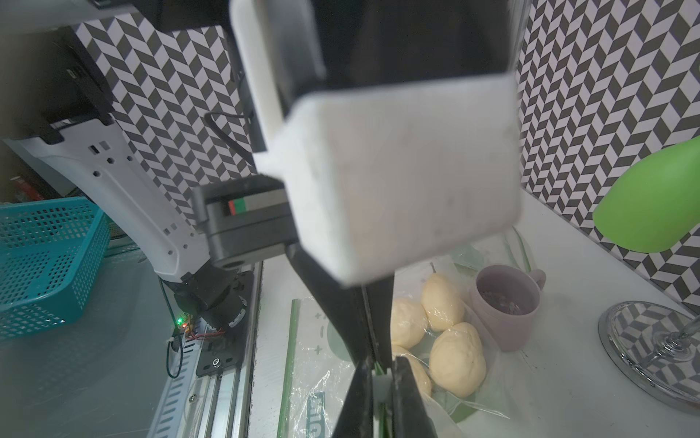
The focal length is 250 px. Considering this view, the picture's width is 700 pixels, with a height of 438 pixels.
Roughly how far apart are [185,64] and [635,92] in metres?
0.787

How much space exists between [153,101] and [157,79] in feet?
0.137

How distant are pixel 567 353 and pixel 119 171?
0.637 metres

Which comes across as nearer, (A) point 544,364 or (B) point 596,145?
(A) point 544,364

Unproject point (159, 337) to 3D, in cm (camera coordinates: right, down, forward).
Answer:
(-37.2, 18.7, 44.5)

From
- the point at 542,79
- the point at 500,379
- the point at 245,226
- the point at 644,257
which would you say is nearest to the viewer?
the point at 245,226

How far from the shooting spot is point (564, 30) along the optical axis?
1.597 ft

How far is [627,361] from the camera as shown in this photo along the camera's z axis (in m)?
0.342

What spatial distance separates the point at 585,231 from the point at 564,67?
0.326 meters

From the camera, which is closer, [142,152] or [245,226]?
[245,226]

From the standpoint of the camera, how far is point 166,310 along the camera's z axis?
1.587 feet

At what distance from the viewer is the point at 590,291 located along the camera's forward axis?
444mm

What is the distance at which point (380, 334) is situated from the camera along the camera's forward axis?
111 mm

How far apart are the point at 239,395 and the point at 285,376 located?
69 millimetres

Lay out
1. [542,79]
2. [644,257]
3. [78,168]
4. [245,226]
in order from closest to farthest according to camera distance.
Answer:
[245,226] → [78,168] → [644,257] → [542,79]

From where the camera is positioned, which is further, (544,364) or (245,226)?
(544,364)

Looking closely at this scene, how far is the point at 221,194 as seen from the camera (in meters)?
0.086

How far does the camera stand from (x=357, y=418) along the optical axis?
0.209ft

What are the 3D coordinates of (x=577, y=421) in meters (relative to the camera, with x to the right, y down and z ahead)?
(0.272, 0.231, 0.310)

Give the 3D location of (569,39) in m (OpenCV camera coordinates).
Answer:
(0.405, -0.345, 0.481)

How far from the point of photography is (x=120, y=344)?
0.442 meters

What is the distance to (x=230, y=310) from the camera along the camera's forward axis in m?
0.435

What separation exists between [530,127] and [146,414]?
0.925 m
